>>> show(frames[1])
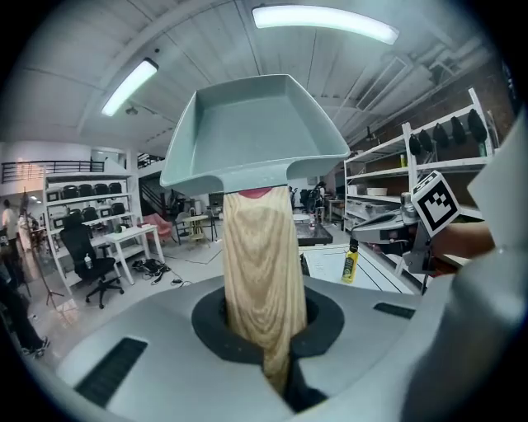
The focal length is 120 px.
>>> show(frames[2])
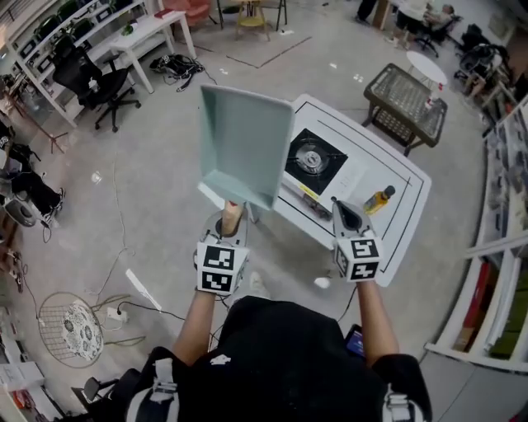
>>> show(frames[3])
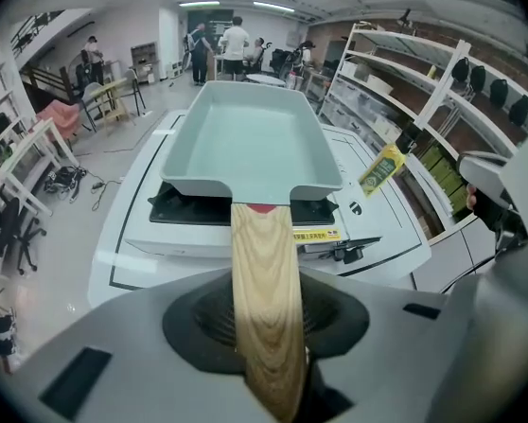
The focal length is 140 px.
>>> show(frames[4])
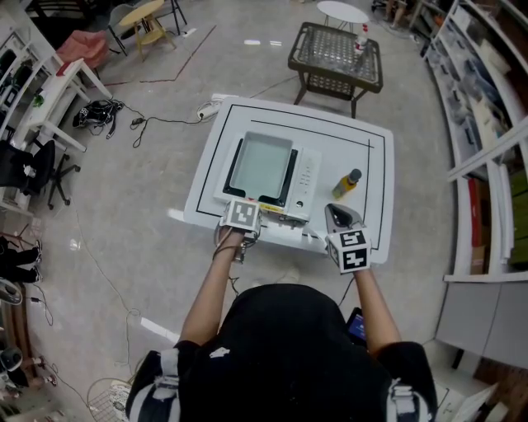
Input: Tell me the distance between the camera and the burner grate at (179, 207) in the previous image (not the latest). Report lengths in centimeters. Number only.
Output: 15
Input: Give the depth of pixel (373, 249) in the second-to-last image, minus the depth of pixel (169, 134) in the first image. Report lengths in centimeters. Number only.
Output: -217
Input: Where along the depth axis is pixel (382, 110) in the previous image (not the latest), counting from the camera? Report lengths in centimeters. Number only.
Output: 132
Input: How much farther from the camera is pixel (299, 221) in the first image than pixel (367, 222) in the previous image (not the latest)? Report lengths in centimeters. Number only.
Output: 203
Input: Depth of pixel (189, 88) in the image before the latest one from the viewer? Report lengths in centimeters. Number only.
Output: 256
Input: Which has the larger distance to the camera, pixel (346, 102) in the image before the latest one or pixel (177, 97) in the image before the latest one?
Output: pixel (177, 97) in the image before the latest one
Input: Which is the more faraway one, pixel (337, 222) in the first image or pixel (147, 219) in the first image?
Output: pixel (337, 222) in the first image
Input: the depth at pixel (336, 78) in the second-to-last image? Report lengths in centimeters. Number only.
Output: 180
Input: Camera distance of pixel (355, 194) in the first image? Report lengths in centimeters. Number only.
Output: 241
